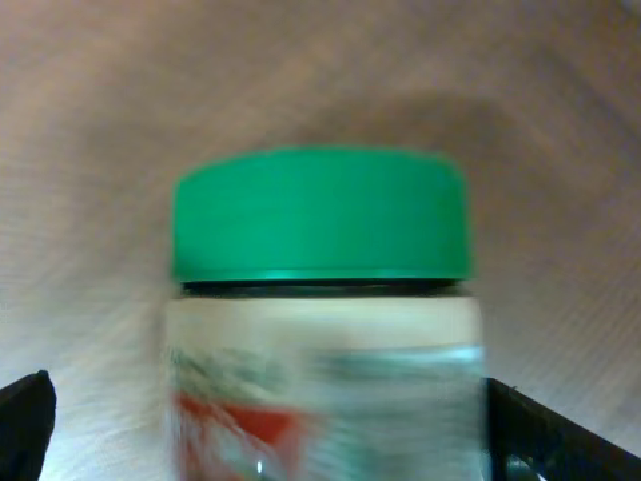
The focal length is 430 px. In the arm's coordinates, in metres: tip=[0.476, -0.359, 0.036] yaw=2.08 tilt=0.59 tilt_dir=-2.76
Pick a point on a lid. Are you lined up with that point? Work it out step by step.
Lid: pixel (299, 213)
Going straight down, the gripper lands at: (260, 398)
Error right in the image ≈ 0.005 m
Error up in the image ≈ 0.037 m
Image right, in the arm's axes = (cos(yaw), sin(yaw)) = (cos(2.08), sin(2.08)) = (-0.487, 0.873)
Image up, in the arm's axes = (-sin(yaw), cos(yaw)) = (-0.873, -0.487)
Move = error right · image right + error up · image up = 0.005 · (-0.487, 0.873) + 0.037 · (-0.873, -0.487) = (-0.035, -0.014) m
New position = tip + move = (0.476, -0.359) + (-0.035, -0.014) = (0.441, -0.373) m
Length of the move = √((-0.035)² + (-0.014)²) = 0.038 m
Lined up (within 0.02 m)? 0.038 ≥ 0.02, so no
